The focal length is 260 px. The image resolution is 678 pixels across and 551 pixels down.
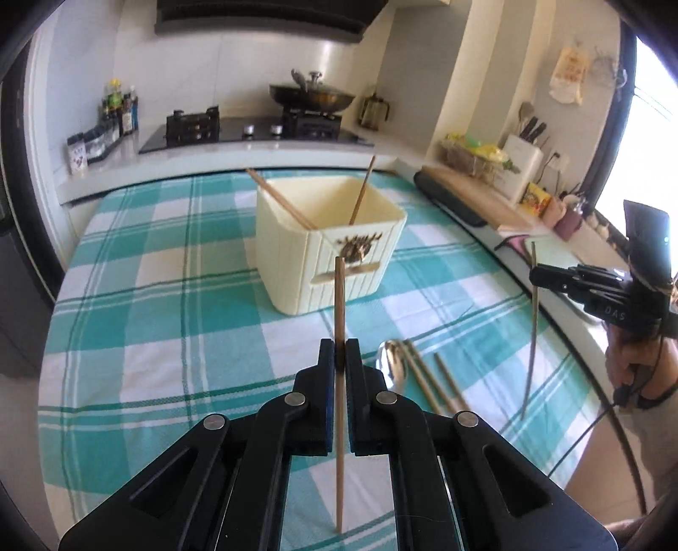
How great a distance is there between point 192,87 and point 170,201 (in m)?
0.740

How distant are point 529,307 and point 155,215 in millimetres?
782

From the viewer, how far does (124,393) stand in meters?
0.188

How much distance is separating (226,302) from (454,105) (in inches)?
41.42

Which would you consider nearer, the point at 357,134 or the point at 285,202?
the point at 285,202

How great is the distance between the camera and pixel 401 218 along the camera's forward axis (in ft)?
1.022

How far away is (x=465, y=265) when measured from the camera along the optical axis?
19.30 inches

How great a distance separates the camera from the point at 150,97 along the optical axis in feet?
2.186

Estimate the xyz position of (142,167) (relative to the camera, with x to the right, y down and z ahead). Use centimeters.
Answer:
(-46.9, -27.2, 45.7)

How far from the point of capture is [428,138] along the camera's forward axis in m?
0.891

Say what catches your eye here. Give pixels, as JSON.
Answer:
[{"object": "chopstick", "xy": [339, 297]}]

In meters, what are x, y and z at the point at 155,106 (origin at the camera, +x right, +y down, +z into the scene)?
(-0.755, -0.726, 0.709)

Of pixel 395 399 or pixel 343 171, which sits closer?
pixel 395 399

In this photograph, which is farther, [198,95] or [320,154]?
[198,95]

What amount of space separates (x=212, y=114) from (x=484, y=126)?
3.412 feet

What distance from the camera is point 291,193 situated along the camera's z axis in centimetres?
32.7

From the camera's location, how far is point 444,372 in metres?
0.298

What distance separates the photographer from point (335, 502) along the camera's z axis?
17.2cm
